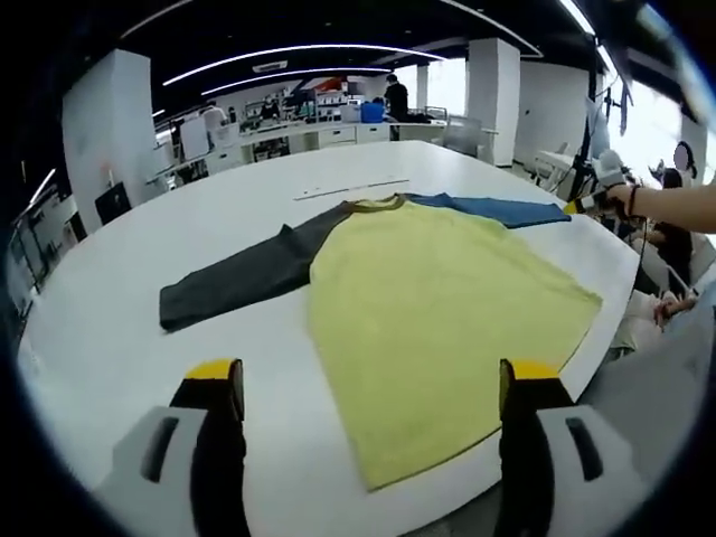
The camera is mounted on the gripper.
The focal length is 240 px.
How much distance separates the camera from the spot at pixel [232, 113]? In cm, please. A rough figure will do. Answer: 454
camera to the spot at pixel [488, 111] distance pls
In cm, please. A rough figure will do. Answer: 324
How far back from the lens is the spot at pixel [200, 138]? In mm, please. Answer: 1573
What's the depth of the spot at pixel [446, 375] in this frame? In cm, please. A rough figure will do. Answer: 18
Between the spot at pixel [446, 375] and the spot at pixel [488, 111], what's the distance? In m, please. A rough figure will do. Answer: 4.69
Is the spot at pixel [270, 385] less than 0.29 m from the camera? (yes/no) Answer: yes
